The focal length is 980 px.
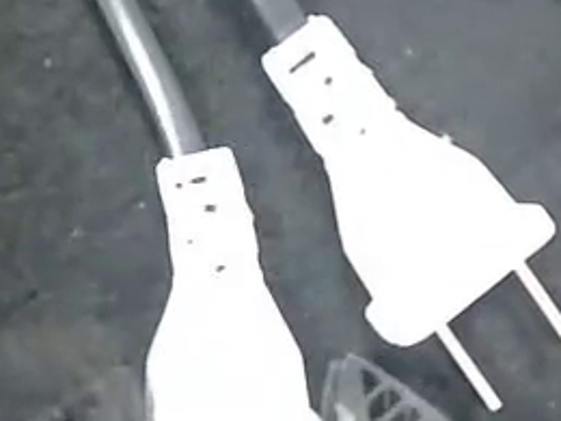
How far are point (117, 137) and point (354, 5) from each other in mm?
35

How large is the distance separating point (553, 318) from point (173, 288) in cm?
5.0

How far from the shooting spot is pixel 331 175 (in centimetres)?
12.0

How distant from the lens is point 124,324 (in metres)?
0.12

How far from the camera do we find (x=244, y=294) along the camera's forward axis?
0.12 m

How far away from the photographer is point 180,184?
12.0 centimetres

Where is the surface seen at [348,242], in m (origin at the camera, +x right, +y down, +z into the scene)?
(0.008, 0.004, 0.121)

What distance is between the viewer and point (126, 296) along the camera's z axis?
0.12m

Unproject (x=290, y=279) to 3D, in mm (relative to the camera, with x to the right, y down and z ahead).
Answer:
(1, 9, 128)

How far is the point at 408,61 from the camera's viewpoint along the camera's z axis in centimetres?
12.9

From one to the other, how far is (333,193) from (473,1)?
1.27 inches

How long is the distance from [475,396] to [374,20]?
0.05 metres

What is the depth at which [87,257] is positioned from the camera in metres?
0.12

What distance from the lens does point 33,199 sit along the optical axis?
12.3 centimetres

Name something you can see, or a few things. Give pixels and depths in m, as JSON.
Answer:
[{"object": "white plug", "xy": [225, 311], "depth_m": 0.116}]
